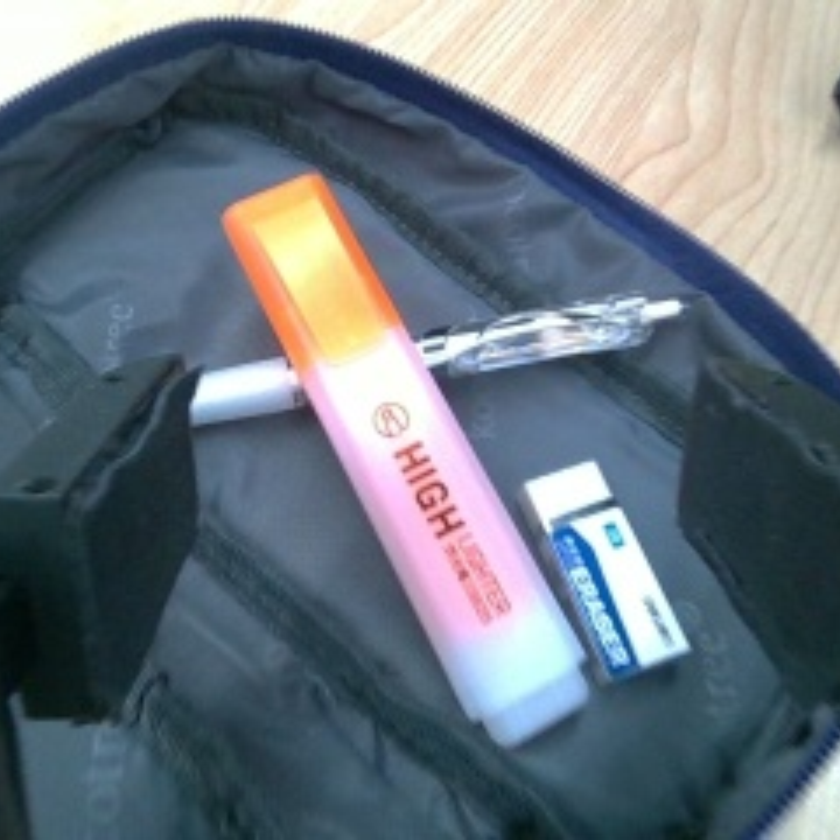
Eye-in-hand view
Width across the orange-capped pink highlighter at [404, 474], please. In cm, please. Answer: About 2.4 centimeters across.
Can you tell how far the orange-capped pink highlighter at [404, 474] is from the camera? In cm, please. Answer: Approximately 15.1 centimeters.
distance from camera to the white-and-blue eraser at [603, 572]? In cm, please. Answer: That's 15.5 centimeters.
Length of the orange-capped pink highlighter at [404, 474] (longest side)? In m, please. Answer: 0.123 meters end to end.
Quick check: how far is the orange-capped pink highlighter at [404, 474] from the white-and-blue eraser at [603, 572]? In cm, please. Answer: About 4.6 centimeters.
